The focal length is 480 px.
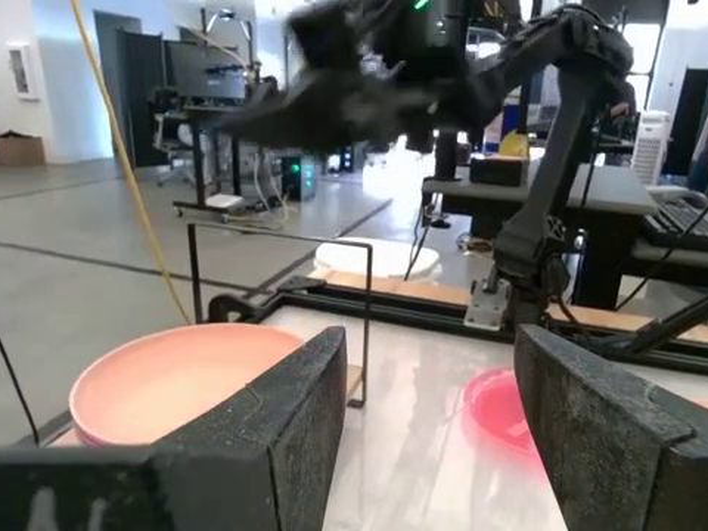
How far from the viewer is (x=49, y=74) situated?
17.720 ft

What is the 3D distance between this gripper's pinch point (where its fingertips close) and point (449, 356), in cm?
51.8

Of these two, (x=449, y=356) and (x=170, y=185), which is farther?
(x=170, y=185)

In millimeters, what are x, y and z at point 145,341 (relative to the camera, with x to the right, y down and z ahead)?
(-187, 69, 444)

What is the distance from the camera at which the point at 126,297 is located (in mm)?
2632

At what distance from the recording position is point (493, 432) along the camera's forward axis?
0.46m

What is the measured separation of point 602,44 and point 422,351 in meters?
0.42

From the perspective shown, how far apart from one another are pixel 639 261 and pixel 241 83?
11.932 ft

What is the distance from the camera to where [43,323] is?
2345 mm

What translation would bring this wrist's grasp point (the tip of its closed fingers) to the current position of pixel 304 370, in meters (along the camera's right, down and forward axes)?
(-0.027, -0.002, -0.027)

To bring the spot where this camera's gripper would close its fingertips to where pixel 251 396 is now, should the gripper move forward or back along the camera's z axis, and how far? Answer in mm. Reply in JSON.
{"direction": "back", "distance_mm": 36}

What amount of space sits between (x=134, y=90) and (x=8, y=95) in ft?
5.83

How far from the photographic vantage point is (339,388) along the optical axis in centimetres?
9.5

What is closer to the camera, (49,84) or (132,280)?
(132,280)

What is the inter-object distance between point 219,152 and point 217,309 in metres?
3.87

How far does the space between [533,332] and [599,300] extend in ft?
2.99

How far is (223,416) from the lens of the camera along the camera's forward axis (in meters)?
0.07

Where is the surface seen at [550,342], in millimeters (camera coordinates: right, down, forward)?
(39, 15, 91)

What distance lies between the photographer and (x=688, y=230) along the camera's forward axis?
2.570ft

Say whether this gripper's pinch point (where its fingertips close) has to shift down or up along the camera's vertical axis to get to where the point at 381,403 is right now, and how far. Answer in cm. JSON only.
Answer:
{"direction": "down", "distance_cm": 12.9}

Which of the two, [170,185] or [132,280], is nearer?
[132,280]

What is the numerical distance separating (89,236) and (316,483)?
156.28 inches

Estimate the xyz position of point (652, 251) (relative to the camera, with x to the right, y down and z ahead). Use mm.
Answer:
(558, -26, 846)

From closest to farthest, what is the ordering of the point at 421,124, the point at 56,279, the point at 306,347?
the point at 306,347
the point at 421,124
the point at 56,279

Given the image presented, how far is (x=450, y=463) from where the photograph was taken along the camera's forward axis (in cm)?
42.8

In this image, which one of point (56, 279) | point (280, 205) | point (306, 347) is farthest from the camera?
point (280, 205)

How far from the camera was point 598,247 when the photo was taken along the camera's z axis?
2.836ft
